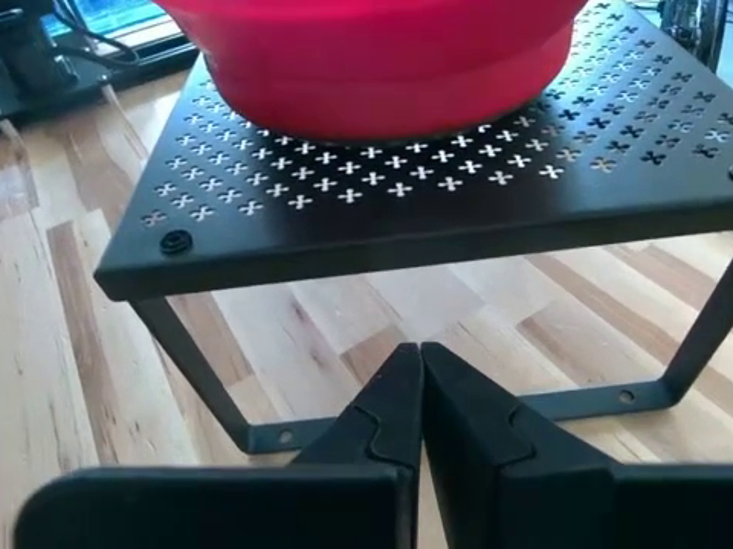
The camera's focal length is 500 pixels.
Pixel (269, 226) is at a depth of 15.2 cm.
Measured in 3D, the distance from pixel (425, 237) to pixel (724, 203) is 8.5 cm.
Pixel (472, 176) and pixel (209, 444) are 18.9 cm apart.
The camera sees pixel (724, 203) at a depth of 13.6 cm.
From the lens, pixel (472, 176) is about 15.6 cm away.
